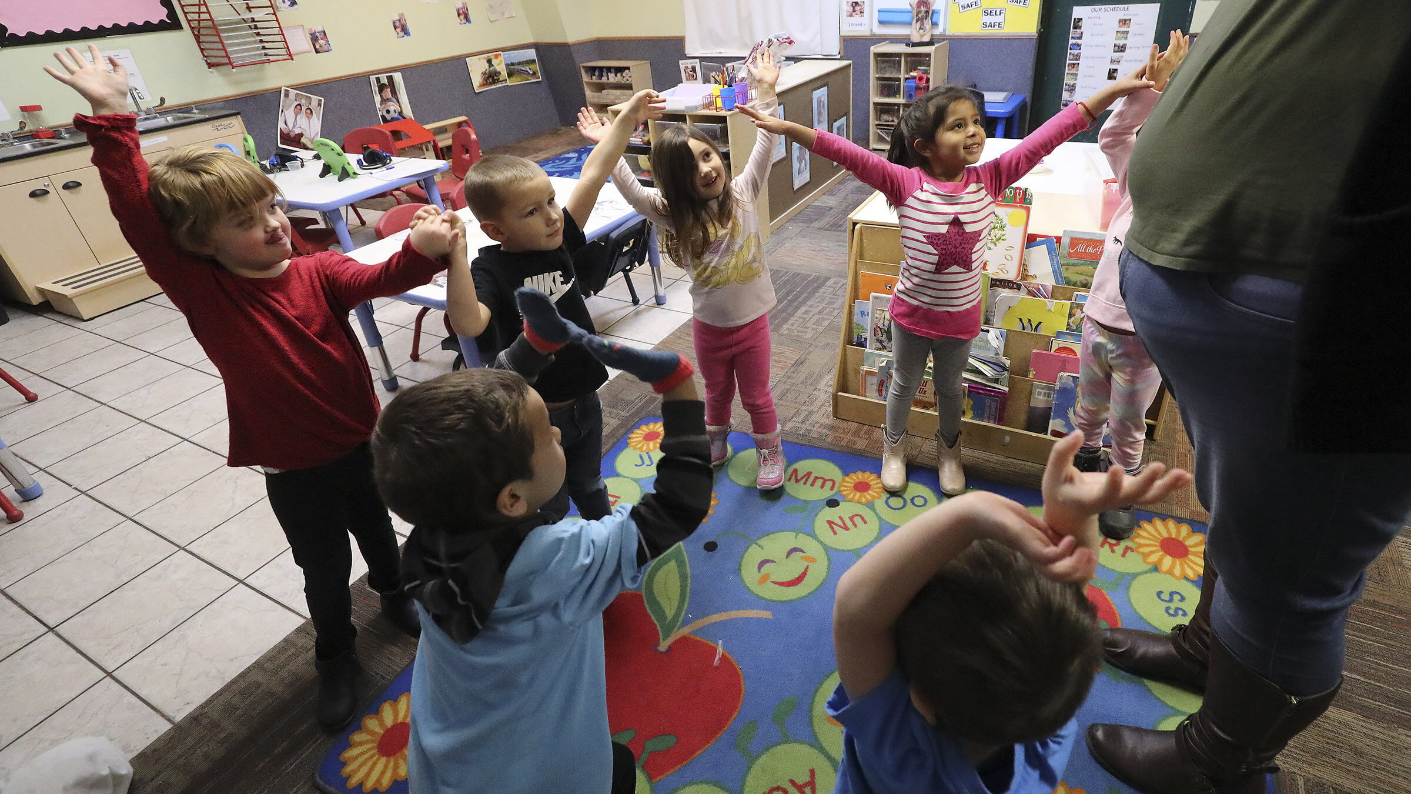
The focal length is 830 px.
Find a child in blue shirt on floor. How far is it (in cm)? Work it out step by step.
Position in the image: (977, 636)
Edge pixels: (869, 791), (1109, 469)
Size in pixels = √((1109 − 869)² + (791 − 469)²) = 402 px
Actual size ≈ 43.8 cm
Depth = focal length × actual size ÷ size in pixels = 830 × 43.8 ÷ 402 = 90.4 cm
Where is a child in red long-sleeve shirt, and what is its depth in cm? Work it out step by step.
Position in the image: (271, 350)
Edge pixels: (90, 46), (413, 633)
Size in pixels = √((413 − 90)² + (633 − 46)²) = 670 px
Actual size ≈ 127.6 cm
Depth = focal length × actual size ÷ size in pixels = 830 × 127.6 ÷ 670 = 158.1 cm
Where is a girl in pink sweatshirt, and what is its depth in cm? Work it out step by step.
Position in the image: (1108, 315)
Edge pixels: (1104, 531), (1154, 48)
Size in pixels = √((1154 − 1104)² + (531 − 48)²) = 486 px
Actual size ≈ 116.9 cm
Depth = focal length × actual size ÷ size in pixels = 830 × 116.9 ÷ 486 = 199.6 cm
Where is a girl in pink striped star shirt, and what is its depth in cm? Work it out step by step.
Position in the image: (940, 240)
Edge pixels: (902, 486), (965, 88)
Size in pixels = √((965 − 902)² + (486 − 88)²) = 403 px
Actual size ≈ 95.9 cm
Depth = focal length × actual size ÷ size in pixels = 830 × 95.9 ÷ 403 = 197.5 cm
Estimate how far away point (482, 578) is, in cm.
106.7
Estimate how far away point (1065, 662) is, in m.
0.892
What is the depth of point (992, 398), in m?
2.353
